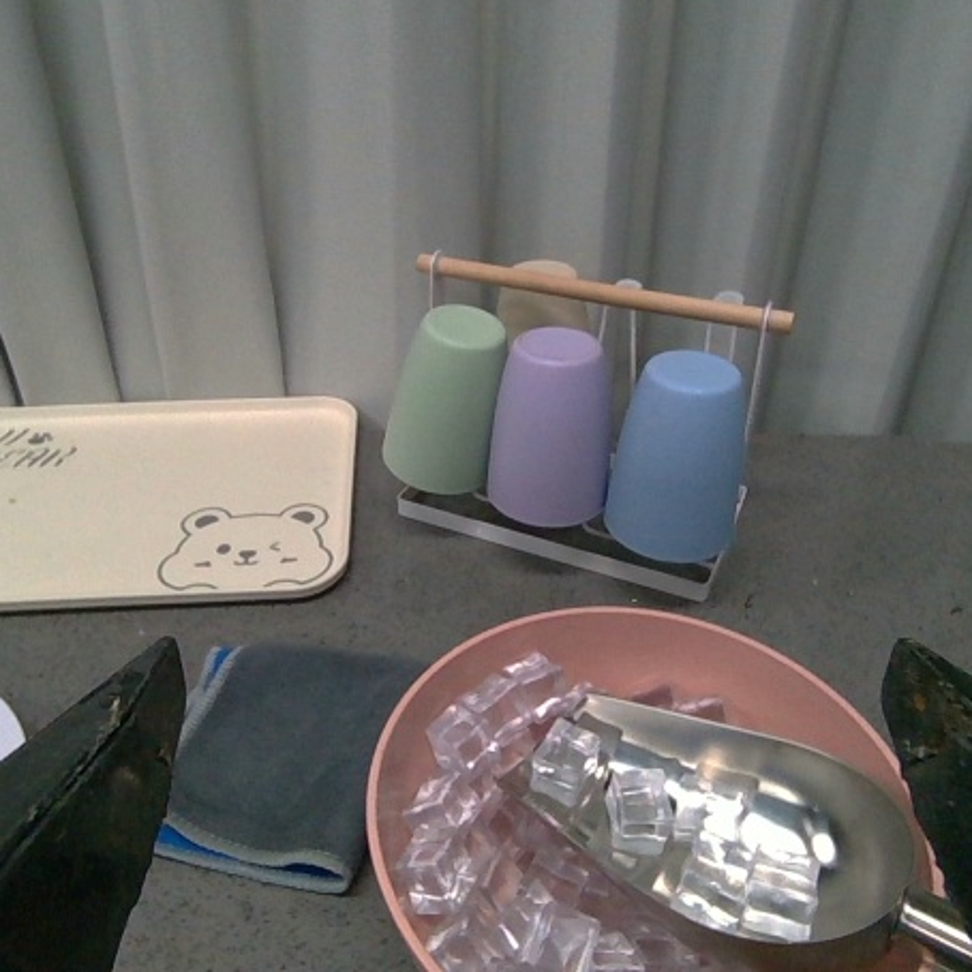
How much space is there between your fingertips and the scoop at pixel [818, 801], in cm? Say it as you would aloud.

twenty-six centimetres

